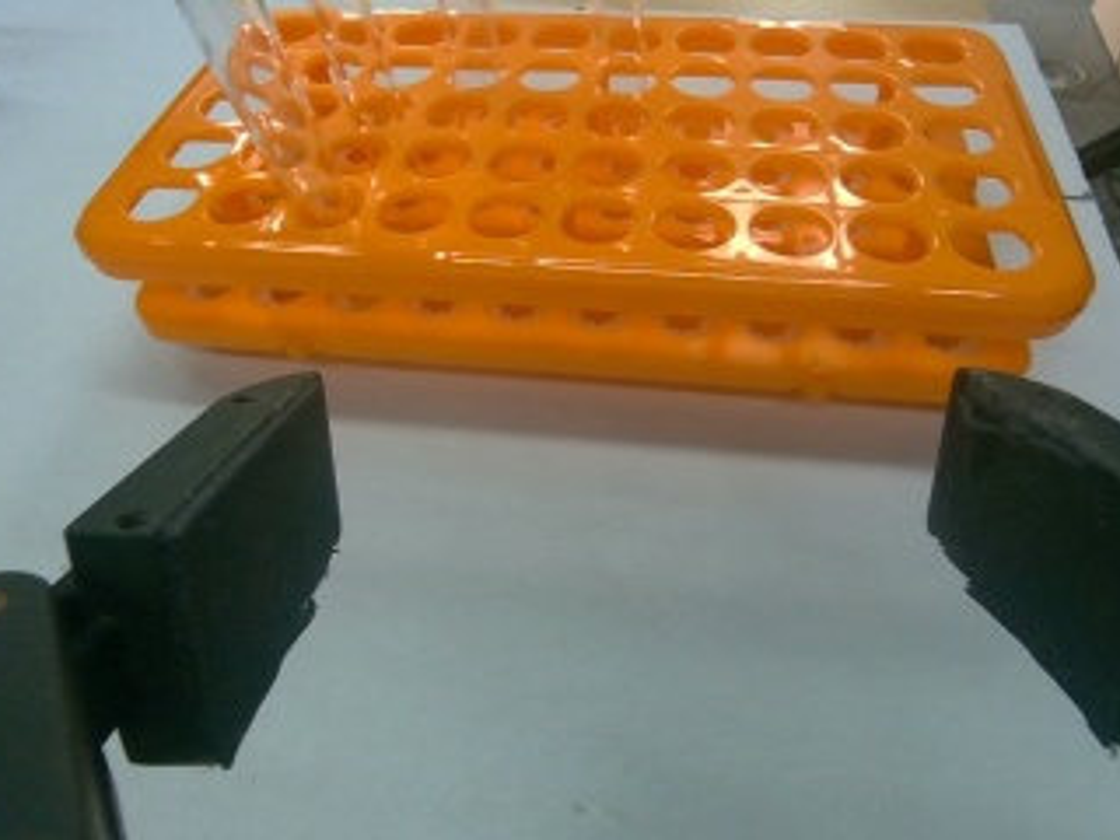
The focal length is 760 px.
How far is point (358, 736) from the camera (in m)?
0.155
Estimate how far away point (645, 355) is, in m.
0.192
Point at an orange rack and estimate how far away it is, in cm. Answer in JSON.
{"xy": [736, 204], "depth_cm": 18.2}
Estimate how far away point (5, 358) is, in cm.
22.8
